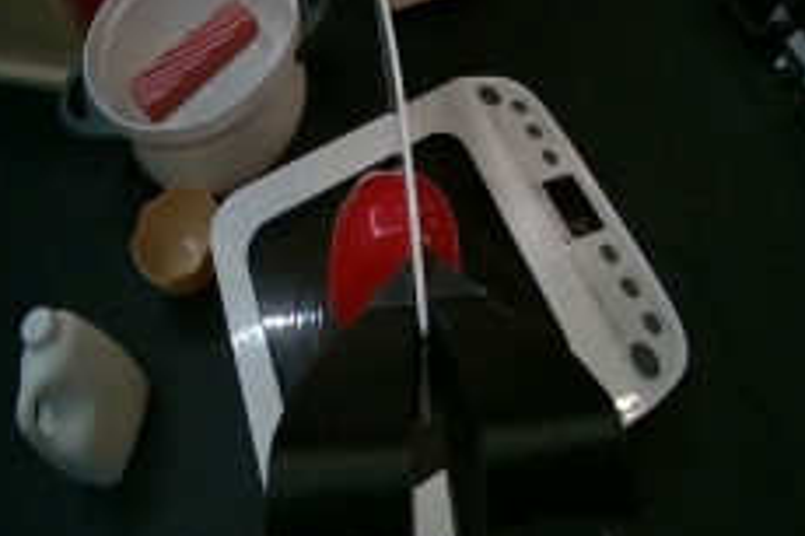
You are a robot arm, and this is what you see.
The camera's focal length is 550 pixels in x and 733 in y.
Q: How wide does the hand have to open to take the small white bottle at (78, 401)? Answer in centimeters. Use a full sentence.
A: The width across the small white bottle at (78, 401) works out to 4.9 cm.
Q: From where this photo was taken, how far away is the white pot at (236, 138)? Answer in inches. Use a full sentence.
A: From the viewpoint of this photo, the white pot at (236, 138) is 9.9 in away.
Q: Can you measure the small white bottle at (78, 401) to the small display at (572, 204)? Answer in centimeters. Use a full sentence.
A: Measured point to point, the small white bottle at (78, 401) and the small display at (572, 204) are 19.9 cm apart.
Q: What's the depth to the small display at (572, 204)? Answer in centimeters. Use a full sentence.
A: Looking through the camera, the small display at (572, 204) is about 23.3 cm away.
